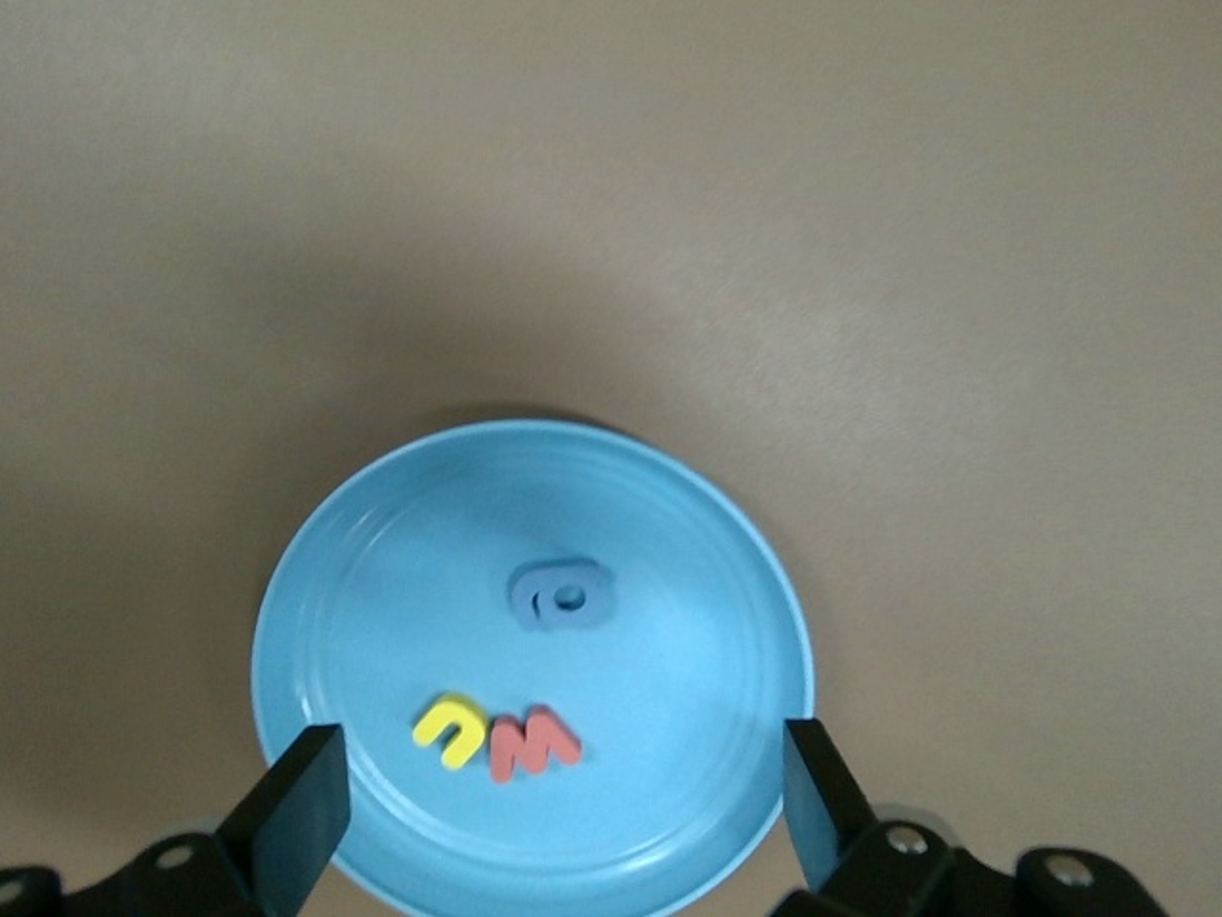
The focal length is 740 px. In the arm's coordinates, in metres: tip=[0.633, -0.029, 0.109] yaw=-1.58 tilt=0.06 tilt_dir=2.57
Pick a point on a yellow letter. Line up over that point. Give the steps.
Yellow letter: pixel (455, 719)
Where the gripper would land: (591, 581)
Error right in the image ≈ -0.052 m
Error up in the image ≈ -0.052 m
Image right, in the arm's axes = (cos(yaw), sin(yaw)) = (cos(-1.58), sin(-1.58)) = (-0.009, -1.000)
Image up, in the arm's axes = (-sin(yaw), cos(yaw)) = (1.000, -0.009)
Move = error right · image right + error up · image up = -0.052 · (-0.009, -1.000) + (-0.052) · (1.000, -0.009) = (-0.052, 0.052) m
New position = tip + move = (0.633, -0.029) + (-0.052, 0.052) = (0.581, 0.023) m
Distance to move = √((-0.052)² + 0.052²) = 0.074 m
Lined up already (within 0.02 m)? 0.074 ≥ 0.02, so no
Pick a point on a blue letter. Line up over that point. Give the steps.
Blue letter: pixel (564, 597)
Where the gripper would land: (591, 581)
Error right in the image ≈ -0.010 m
Error up in the image ≈ -0.007 m
Image right, in the arm's axes = (cos(yaw), sin(yaw)) = (cos(-1.58), sin(-1.58)) = (-0.009, -1.000)
Image up, in the arm's axes = (-sin(yaw), cos(yaw)) = (1.000, -0.009)
Move = error right · image right + error up · image up = -0.010 · (-0.009, -1.000) + (-0.007) · (1.000, -0.009) = (-0.007, 0.010) m
New position = tip + move = (0.633, -0.029) + (-0.007, 0.010) = (0.626, -0.019) m
Distance to move = √((-0.007)² + 0.010²) = 0.012 m
Lined up already (within 0.02 m)? 0.012 < 0.02, so yes
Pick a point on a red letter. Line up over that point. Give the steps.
Red letter: pixel (529, 744)
Where the gripper would land: (591, 581)
Error right in the image ≈ -0.024 m
Error up in the image ≈ -0.063 m
Image right, in the arm's axes = (cos(yaw), sin(yaw)) = (cos(-1.58), sin(-1.58)) = (-0.009, -1.000)
Image up, in the arm's axes = (-sin(yaw), cos(yaw)) = (1.000, -0.009)
Move = error right · image right + error up · image up = -0.024 · (-0.009, -1.000) + (-0.063) · (1.000, -0.009) = (-0.063, 0.025) m
New position = tip + move = (0.633, -0.029) + (-0.063, 0.025) = (0.570, -0.004) m
Distance to move = √((-0.063)² + 0.025²) = 0.068 m
Lined up already (within 0.02 m)? 0.068 ≥ 0.02, so no
